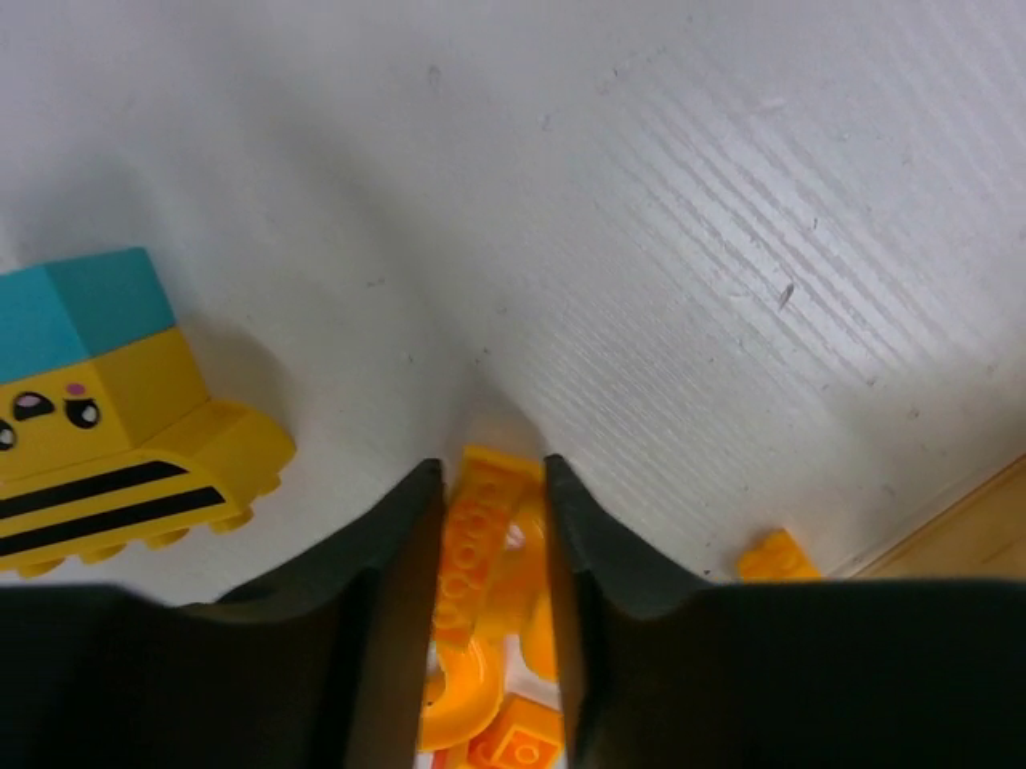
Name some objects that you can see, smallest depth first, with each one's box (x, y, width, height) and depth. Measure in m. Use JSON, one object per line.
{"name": "teal toy block", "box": [0, 248, 175, 136], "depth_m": 0.117}
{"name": "yellow toy bee", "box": [0, 248, 295, 329], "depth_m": 0.124}
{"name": "wooden board", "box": [859, 457, 167, 121], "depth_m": 0.155}

